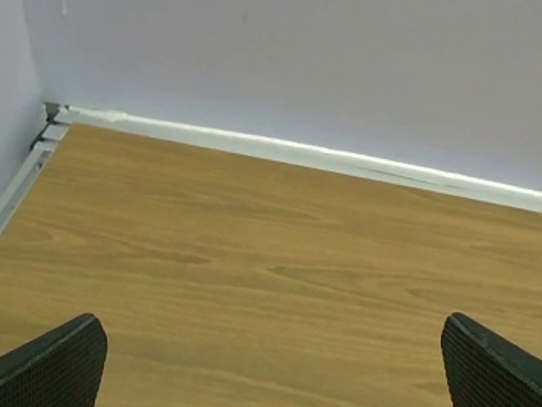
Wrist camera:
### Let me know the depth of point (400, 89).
59.3 cm.

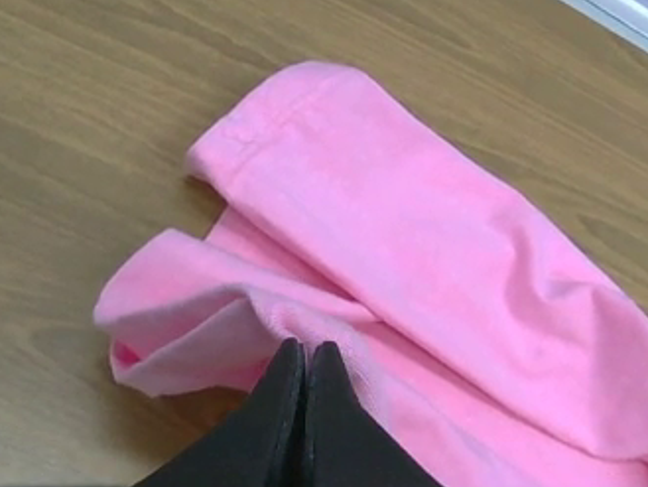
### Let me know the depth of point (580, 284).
35.5 cm.

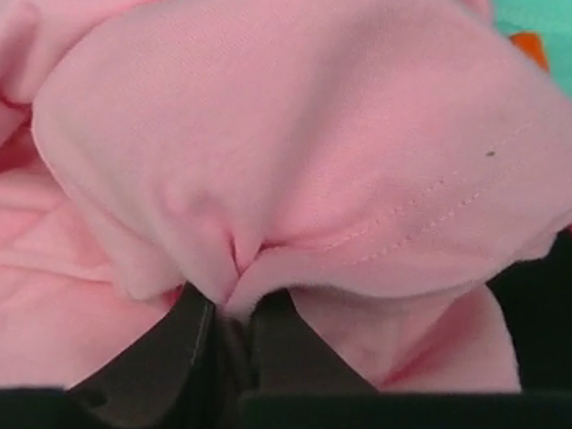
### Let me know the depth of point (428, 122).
12.8 cm.

